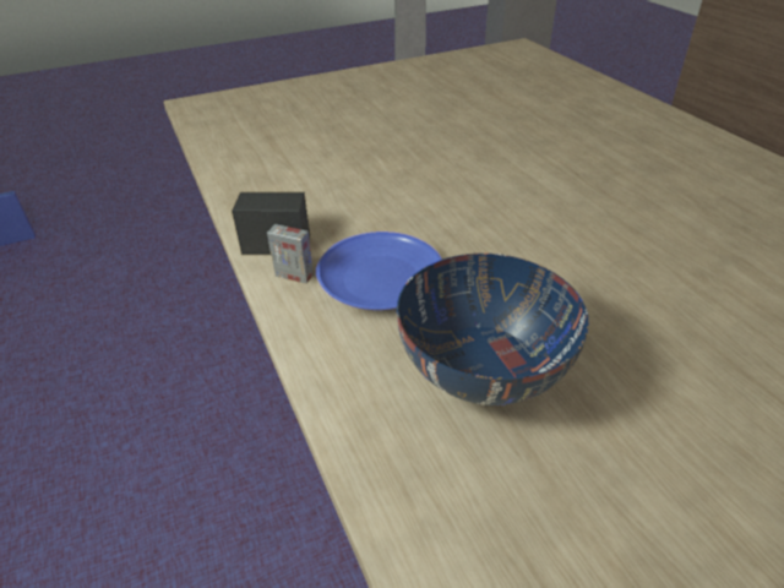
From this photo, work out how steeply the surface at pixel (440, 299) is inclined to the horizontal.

approximately 61°

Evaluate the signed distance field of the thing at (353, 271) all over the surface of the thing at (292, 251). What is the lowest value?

approximately 0.9 centimeters

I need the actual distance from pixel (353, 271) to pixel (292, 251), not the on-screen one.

approximately 11.0 centimeters

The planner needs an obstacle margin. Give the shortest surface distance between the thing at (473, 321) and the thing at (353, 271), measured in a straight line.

approximately 4.2 centimeters

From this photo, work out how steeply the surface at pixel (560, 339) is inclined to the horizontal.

approximately 57°

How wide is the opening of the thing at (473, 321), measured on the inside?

approximately 23.1 centimeters

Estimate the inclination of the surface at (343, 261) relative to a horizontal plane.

approximately 22°

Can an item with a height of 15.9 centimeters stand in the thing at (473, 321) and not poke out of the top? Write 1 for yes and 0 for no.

0

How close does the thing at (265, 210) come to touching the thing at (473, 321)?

approximately 25.8 centimeters

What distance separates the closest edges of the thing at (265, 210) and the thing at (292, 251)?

approximately 3.5 centimeters

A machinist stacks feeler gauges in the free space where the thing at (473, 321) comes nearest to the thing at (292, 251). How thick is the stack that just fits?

approximately 20.1 centimeters

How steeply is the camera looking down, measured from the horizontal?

approximately 40°

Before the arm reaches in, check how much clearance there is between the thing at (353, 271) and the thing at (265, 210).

approximately 4.4 centimeters

